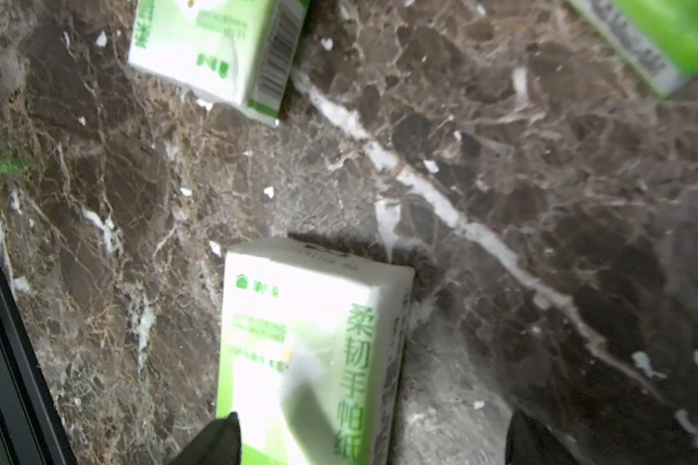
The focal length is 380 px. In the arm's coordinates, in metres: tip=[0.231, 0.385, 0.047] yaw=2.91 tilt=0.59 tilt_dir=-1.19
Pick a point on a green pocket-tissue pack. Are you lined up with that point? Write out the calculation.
Green pocket-tissue pack: pixel (306, 368)
Going straight down, the gripper lands at: (387, 410)
Error right in the picture ≈ -0.022 m
Error up in the picture ≈ 0.011 m
Picture right, in the arm's axes = (cos(yaw), sin(yaw)) = (cos(2.91), sin(2.91)) = (-0.973, 0.230)
Picture up, in the arm's axes = (-sin(yaw), cos(yaw)) = (-0.230, -0.973)
Move = error right × picture right + error up × picture up = -0.022 × (-0.973, 0.230) + 0.011 × (-0.230, -0.973) = (0.019, -0.016) m
New position = tip + move = (0.231, 0.385) + (0.019, -0.016) = (0.250, 0.369) m
Distance to move = √(0.019² + (-0.016)²) = 0.025 m
Lined up (within 0.02 m)? 0.025 ≥ 0.02, so no
